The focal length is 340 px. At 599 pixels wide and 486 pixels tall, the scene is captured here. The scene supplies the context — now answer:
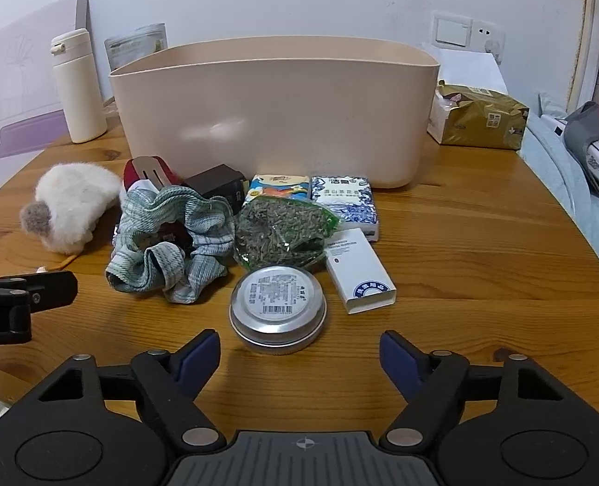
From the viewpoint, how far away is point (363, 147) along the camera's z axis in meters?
0.270

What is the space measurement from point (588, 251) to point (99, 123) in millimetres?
658

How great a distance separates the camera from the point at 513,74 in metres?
0.629

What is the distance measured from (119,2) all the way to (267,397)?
2.867 feet

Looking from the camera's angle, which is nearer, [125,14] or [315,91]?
[315,91]

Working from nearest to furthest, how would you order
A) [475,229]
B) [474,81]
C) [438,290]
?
[438,290] → [475,229] → [474,81]

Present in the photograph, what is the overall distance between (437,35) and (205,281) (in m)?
0.711

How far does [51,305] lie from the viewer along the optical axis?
141 mm

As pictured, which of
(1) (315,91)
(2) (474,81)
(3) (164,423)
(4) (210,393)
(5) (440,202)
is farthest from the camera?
(2) (474,81)

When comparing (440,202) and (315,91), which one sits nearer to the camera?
(315,91)

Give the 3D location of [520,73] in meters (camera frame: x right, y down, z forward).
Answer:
(0.518, -0.406, 0.622)

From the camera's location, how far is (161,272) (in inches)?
7.47

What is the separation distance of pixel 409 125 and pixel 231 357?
0.215 meters

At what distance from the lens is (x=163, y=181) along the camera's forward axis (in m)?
0.262

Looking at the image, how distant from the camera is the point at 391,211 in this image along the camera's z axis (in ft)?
0.933

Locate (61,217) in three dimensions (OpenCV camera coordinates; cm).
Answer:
(-18.4, -2.2, 22.3)

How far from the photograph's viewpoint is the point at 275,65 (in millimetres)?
225

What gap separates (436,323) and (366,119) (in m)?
0.159

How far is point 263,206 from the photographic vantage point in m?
0.219

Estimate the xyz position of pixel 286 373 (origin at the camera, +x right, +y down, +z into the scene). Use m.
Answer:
(-0.007, 0.068, 0.171)

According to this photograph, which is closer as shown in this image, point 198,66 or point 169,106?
point 198,66

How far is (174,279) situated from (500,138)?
42.7cm

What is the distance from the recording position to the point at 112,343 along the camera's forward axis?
7.21 inches
